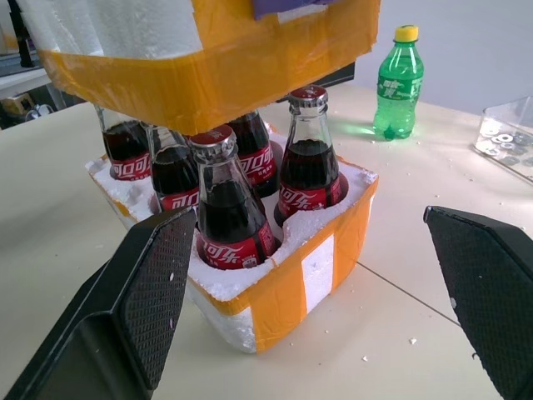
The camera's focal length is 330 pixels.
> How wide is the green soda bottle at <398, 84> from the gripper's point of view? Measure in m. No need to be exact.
0.06 m
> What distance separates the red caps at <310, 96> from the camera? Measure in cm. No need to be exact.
22 cm
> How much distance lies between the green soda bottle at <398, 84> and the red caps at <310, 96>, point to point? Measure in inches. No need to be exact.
12 in
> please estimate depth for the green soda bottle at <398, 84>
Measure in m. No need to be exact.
0.47 m
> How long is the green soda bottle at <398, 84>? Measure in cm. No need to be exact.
16 cm
